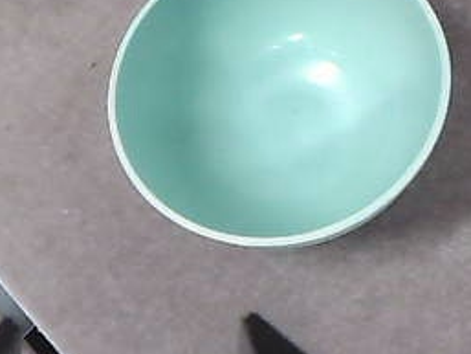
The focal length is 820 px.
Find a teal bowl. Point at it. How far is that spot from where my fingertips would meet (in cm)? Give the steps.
Where the fingertips would meet: pixel (133, 345), depth ~ 12.3 cm
Teal bowl: pixel (281, 88), depth ~ 34.7 cm
Forward = object depth - fingertip depth = 34.7 - 12.3 = 22.4 cm
Right of the fingertips ~ 6.4 cm
Down from the fingertips ~ -5.4 cm
Total distance = sqrt(forward**2 + right**2 + down**2) = sqrt(22.4**2 + 6.4**2 + (-5.4)**2) = 23.9 cm
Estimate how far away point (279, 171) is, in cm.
33.7
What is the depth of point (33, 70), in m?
0.394
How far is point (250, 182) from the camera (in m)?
0.337
